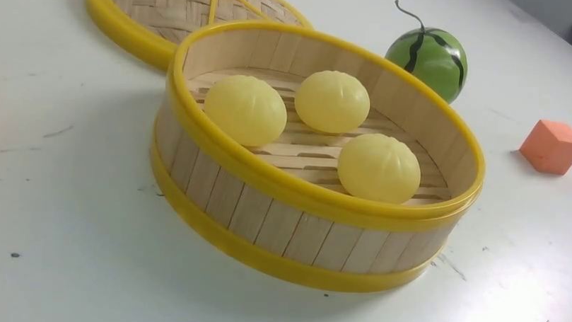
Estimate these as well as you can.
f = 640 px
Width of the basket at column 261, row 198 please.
0.195m
